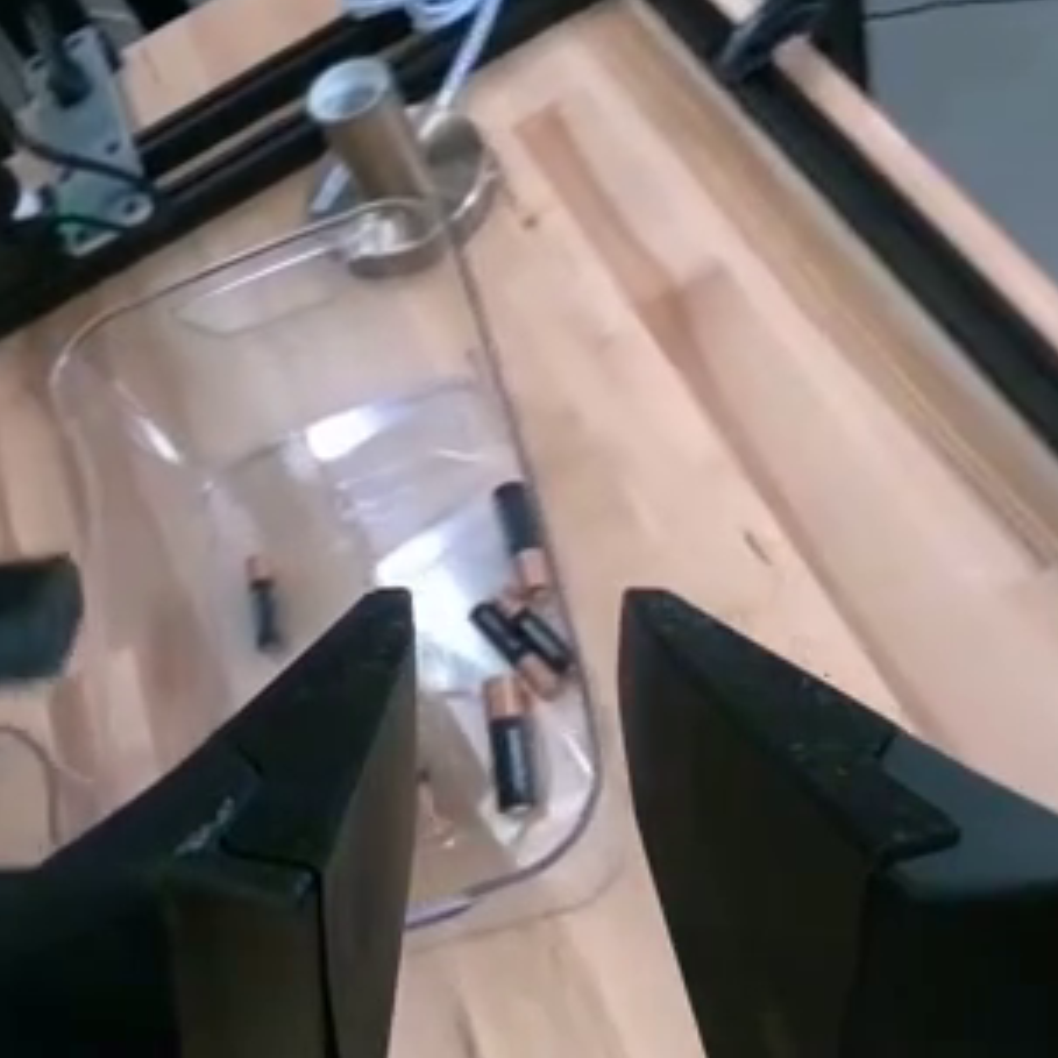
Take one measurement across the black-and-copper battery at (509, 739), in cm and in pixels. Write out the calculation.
Actual span: about 5.2 cm
Edges: (503, 675), (518, 814)
Span in pixels = sqrt((518 - 503)^2 + (814 - 675)^2) = 140 px
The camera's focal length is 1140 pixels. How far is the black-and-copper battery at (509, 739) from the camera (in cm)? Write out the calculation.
Distance = focal length * actual span / span in pixels = 1140 * 5.2 / 140 = 42.3 cm
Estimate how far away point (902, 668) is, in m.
0.391
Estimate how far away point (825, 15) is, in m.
0.523
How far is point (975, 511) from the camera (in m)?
0.408
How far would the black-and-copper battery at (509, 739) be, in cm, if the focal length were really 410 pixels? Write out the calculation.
Distance = focal length * actual span / span in pixels = 410 * 5.2 / 140 = 15.2 cm
